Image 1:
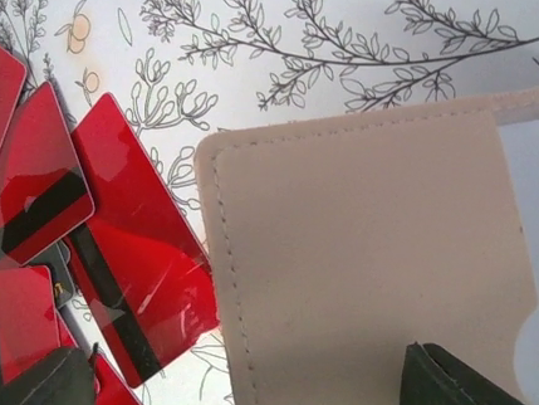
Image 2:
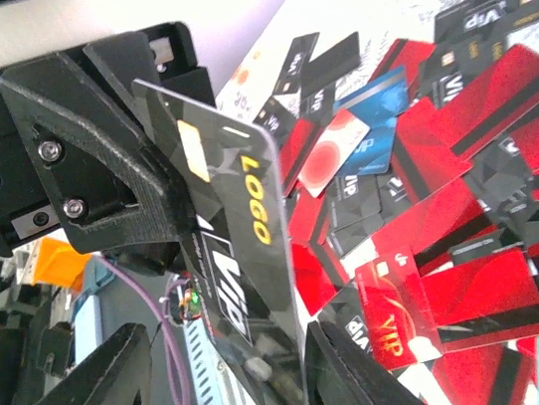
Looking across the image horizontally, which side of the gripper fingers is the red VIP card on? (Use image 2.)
Right.
